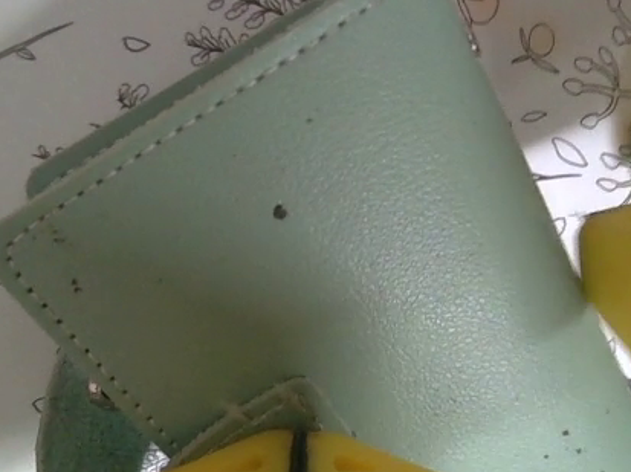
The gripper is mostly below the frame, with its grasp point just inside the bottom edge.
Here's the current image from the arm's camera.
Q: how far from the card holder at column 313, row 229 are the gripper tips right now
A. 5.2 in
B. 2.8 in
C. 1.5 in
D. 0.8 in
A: C.
